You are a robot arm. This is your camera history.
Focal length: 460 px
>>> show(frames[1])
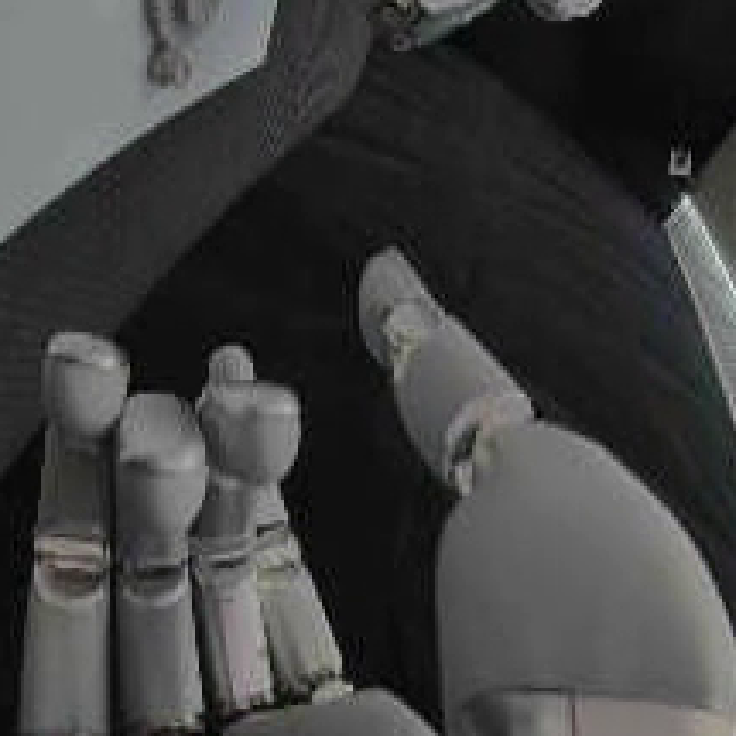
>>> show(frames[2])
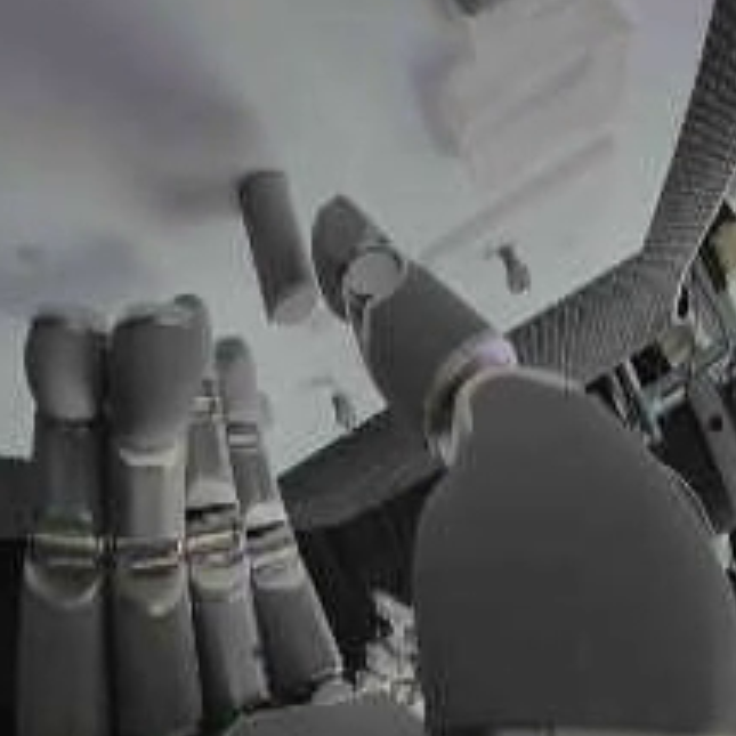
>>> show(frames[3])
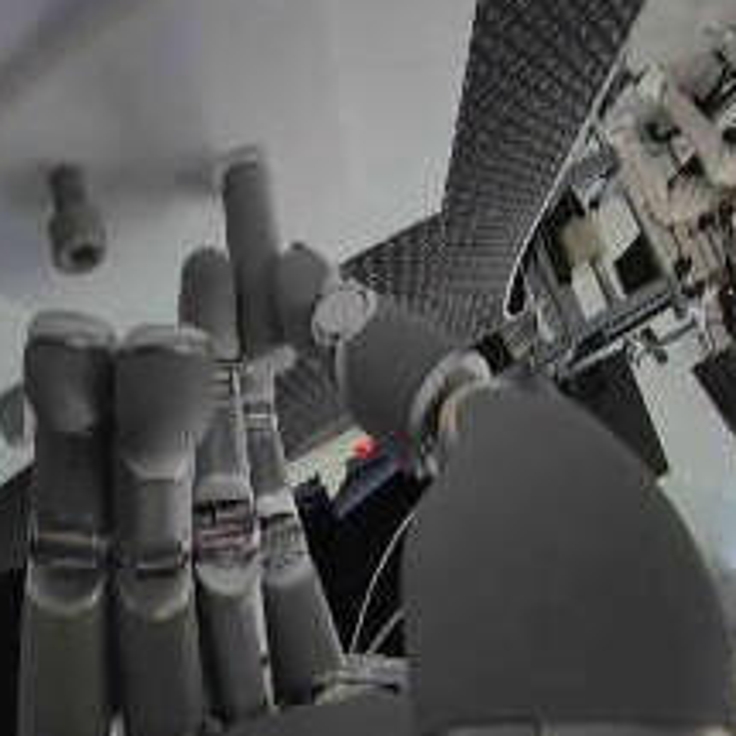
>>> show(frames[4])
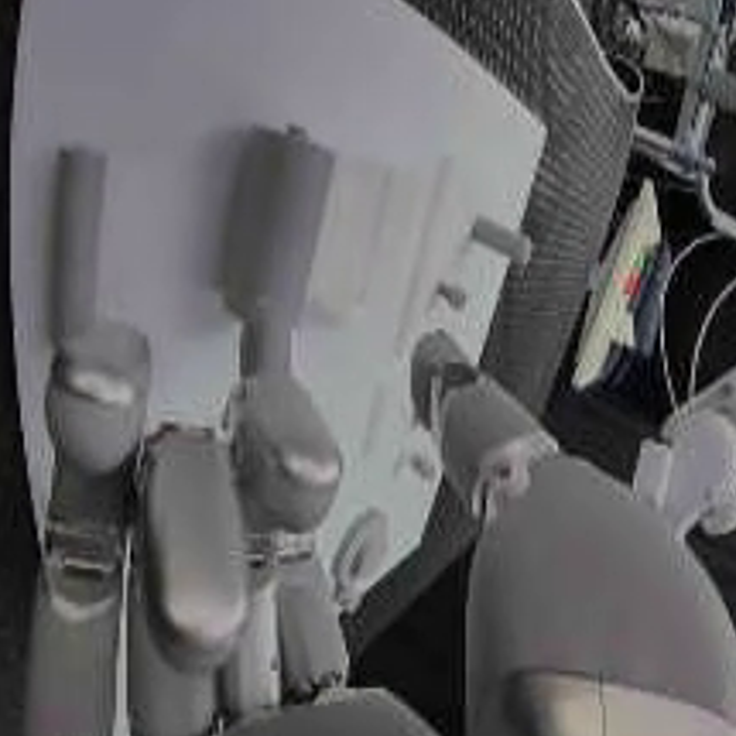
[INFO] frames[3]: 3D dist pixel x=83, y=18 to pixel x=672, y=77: 8.4 ft.
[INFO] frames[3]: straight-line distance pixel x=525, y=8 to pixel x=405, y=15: 0.2 ft.
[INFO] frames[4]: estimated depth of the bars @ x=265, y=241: 0.5 ft.
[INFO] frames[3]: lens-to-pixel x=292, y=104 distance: 0.4 ft.
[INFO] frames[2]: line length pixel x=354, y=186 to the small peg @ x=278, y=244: 0.2 ft.
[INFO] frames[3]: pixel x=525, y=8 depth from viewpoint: 0.5 ft.
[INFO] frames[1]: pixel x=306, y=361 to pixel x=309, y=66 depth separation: 1.4 ft.
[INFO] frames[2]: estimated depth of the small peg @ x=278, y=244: 0.4 ft.
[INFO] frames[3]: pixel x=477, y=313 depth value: 1.6 ft.
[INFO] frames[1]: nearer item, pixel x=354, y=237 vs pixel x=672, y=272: Pixel x=354, y=237.
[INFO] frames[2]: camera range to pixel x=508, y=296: 1.0 ft.
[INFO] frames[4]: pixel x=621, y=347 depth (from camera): 5.9 ft.
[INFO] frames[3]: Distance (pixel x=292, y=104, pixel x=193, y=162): 0.1 ft.
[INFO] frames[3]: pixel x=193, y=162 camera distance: 0.4 ft.
